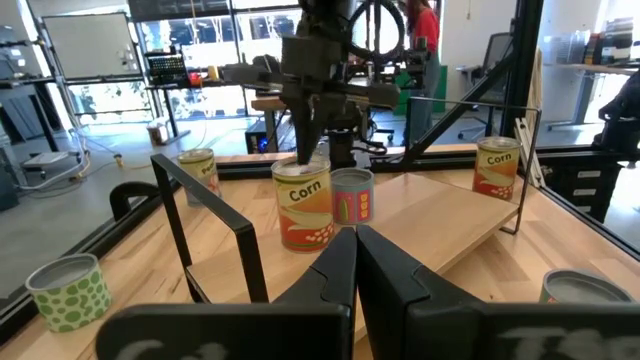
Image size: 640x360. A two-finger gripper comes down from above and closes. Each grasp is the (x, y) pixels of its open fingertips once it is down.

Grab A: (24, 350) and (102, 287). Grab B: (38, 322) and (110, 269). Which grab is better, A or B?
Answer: B

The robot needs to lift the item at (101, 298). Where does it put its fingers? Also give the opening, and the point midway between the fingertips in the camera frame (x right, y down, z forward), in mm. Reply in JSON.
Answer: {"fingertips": [[23, 314], [114, 272]], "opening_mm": 85, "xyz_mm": [-284, 123, 363]}

